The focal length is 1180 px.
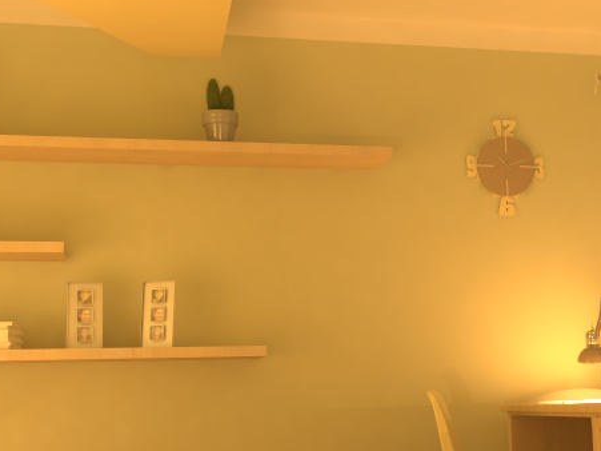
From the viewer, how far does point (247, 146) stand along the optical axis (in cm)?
472

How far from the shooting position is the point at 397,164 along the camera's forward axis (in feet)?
16.8

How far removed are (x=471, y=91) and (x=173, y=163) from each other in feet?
4.42

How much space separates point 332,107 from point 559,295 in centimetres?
129

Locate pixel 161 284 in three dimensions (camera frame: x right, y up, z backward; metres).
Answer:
(-0.54, -0.23, -4.70)

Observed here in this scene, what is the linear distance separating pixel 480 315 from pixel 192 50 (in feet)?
5.40

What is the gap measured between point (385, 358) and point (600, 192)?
4.11ft

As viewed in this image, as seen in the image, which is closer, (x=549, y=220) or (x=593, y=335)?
(x=593, y=335)

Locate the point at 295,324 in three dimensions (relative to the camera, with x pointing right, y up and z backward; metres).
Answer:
(-0.02, -0.41, -4.95)

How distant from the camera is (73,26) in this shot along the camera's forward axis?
499 cm

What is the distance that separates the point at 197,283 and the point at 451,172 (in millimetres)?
1197

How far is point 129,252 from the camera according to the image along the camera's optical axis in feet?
16.0

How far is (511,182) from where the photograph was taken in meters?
5.17

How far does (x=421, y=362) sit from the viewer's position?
501cm

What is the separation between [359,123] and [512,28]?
0.85m

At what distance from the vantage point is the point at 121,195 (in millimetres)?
4915

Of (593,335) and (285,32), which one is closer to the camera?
(593,335)

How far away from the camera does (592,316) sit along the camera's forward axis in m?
5.16

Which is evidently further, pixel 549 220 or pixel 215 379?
pixel 549 220

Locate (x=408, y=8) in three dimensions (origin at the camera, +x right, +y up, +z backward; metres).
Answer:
(0.46, 0.92, -5.04)

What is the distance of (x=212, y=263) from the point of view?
194 inches
